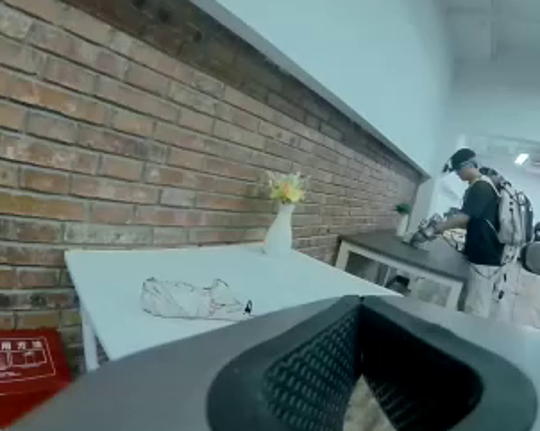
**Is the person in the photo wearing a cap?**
Yes, the person is wearing a dark cap.

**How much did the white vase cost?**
I can't tell what the vase cost from the photo.

**Compare the depth of the table at pixel 120,269 and point 480,8; which is closer to the camera?**
table at pixel 120,269

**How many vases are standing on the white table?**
There is one vase on the white table.

**what depth is the spot at pixel 194,297 at
(in m) Digits only.**
0.53

**For point 390,90 and point 435,54, whose distance to the camera is larger?**
point 435,54

**Say which is nearer to the lens: point 345,4 or point 476,56.**
point 345,4

